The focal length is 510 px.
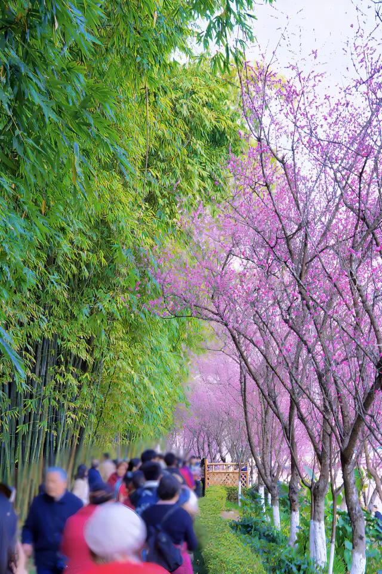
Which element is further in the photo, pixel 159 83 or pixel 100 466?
pixel 100 466

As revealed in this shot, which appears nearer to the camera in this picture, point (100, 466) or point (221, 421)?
point (100, 466)

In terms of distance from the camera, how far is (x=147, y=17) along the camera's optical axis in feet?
12.6

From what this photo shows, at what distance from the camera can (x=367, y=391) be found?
3.95 meters

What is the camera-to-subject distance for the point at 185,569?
3174 mm

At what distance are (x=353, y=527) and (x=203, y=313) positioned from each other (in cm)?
342

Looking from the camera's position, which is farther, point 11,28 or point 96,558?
point 11,28

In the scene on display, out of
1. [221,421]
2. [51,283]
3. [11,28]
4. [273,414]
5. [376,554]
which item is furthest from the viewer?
[221,421]

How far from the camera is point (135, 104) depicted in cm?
500

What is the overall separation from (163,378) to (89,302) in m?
2.07

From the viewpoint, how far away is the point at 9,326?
498 centimetres

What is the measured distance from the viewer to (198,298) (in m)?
6.59

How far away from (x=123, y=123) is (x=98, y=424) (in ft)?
13.9

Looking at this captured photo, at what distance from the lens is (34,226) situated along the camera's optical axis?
3625 mm

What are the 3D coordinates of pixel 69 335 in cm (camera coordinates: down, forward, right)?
(55, 580, -138)

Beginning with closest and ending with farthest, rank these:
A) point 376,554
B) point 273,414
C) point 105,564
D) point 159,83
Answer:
1. point 105,564
2. point 159,83
3. point 376,554
4. point 273,414

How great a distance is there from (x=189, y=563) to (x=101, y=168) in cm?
370

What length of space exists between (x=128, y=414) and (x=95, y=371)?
106cm

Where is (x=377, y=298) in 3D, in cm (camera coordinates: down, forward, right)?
(8, 375, 137)

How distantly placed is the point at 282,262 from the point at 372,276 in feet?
2.55

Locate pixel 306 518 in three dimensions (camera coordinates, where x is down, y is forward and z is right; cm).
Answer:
(434, 957, 217)

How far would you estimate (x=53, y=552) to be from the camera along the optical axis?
8.84 feet

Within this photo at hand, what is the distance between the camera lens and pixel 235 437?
18375 mm
